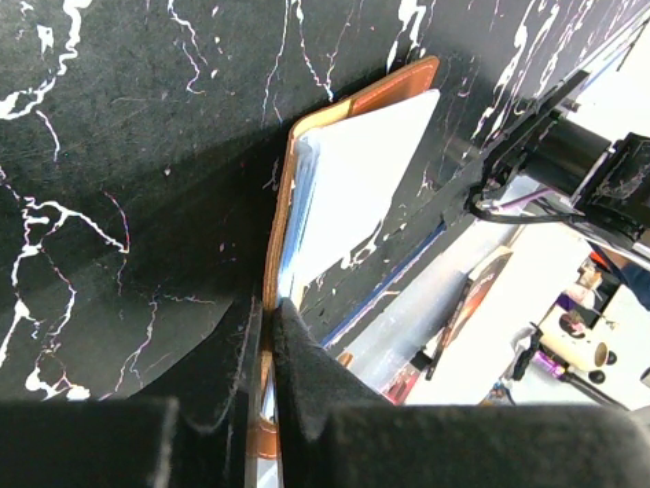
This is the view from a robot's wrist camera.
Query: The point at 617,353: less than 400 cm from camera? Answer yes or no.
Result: yes
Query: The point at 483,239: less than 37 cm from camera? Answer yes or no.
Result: no
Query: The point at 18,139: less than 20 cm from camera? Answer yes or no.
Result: yes
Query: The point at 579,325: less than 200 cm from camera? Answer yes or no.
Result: no
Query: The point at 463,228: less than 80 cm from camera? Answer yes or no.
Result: yes
